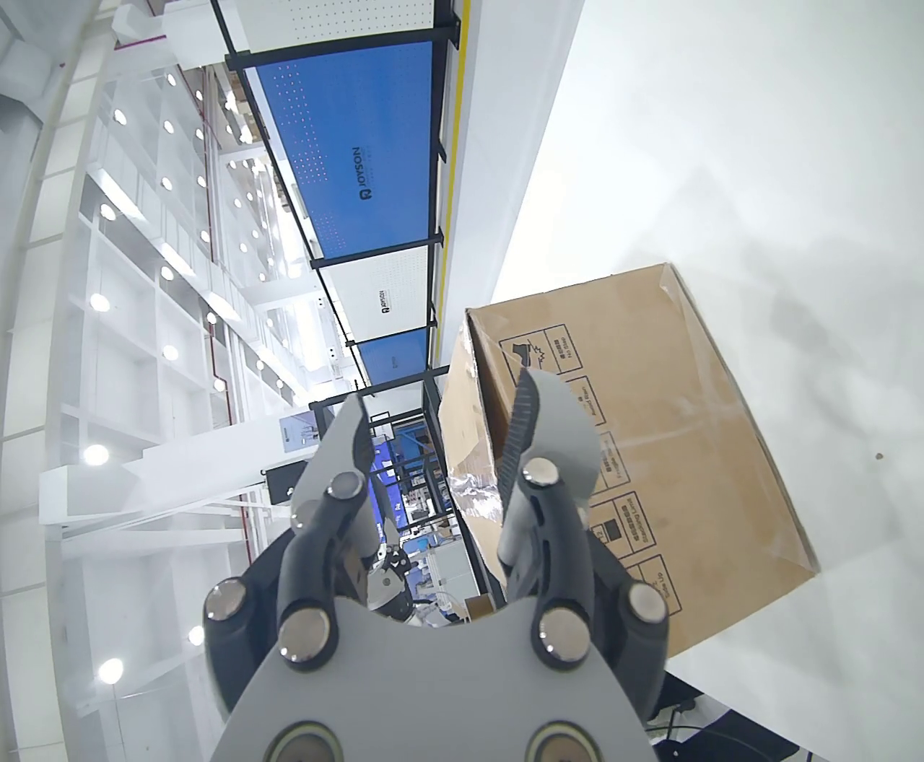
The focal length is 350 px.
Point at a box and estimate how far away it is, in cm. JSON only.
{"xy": [650, 448], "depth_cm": 21.5}
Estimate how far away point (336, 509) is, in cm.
8.0
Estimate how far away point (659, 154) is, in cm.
23.4
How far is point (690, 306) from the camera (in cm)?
24.2
